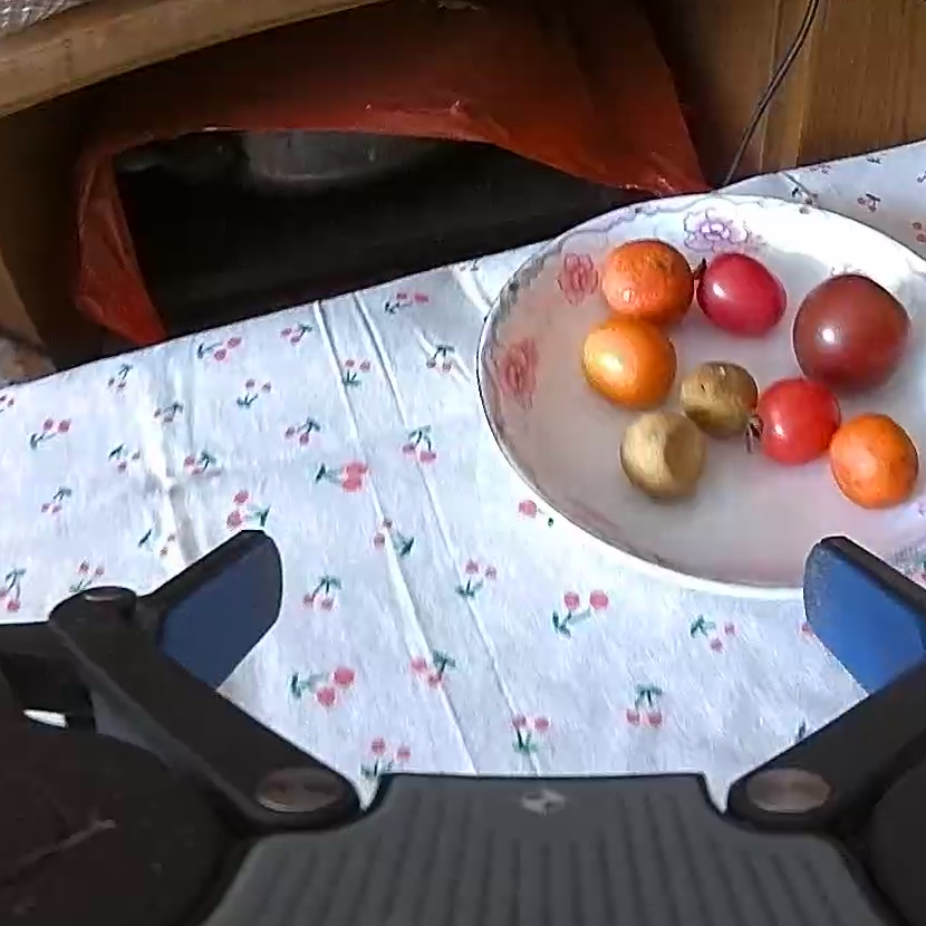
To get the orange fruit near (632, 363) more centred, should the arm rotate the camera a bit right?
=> yes
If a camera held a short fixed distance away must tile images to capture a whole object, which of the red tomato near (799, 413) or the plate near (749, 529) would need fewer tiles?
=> the red tomato
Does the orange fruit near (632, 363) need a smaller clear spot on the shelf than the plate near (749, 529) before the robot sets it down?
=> yes
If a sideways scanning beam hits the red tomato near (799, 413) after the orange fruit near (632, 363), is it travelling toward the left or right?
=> right
